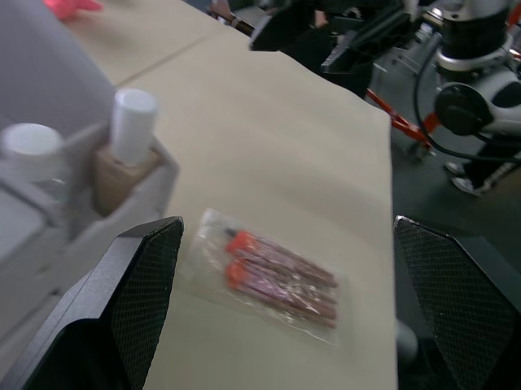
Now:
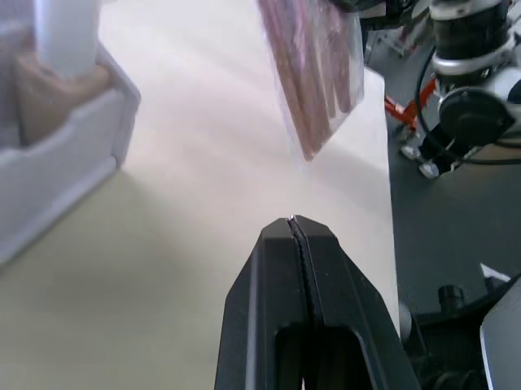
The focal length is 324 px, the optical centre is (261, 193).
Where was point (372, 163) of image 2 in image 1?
[375, 201]
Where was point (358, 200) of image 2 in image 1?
[361, 236]
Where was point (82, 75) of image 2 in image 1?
[141, 161]
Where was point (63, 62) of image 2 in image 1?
[129, 155]
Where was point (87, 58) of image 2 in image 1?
[144, 149]
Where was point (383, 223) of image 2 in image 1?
[384, 256]
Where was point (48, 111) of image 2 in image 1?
[117, 187]
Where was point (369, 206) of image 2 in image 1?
[371, 242]
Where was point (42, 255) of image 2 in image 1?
hidden
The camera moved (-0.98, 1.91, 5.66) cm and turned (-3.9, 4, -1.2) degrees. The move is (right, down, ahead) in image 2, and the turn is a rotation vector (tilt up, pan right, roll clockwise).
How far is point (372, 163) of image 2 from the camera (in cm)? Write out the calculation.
Match in image 1: (375, 201)
Lens distortion: small
With the camera's turn undone = (375, 201) rotated by (3.9, -4, 1.2) degrees = (350, 181)
Parallax in x = 350 - 372 = -22 px
Pixels from centre = 350 - 261 = 89 px
Depth = (focal length × move right - pixels from centre × move ahead) / parallax = (324 × (-0.98) - 89 × 5.66) / (-22) = (-317.52 - 503.74) / (-22) = -821.26 / (-22) = 37.3 cm
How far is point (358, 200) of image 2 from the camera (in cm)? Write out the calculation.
Match in image 1: (361, 236)
Lens distortion: small
With the camera's turn undone = (361, 236) rotated by (3.9, -4, 1.2) degrees = (335, 215)
Parallax in x = 335 - 358 = -23 px
Pixels from centre = 335 - 261 = 74 px
Depth = (focal length × move right - pixels from centre × move ahead) / parallax = (324 × (-0.98) - 74 × 5.66) / (-23) = (-317.52 - 418.84) / (-23) = -736.36 / (-23) = 32.0 cm
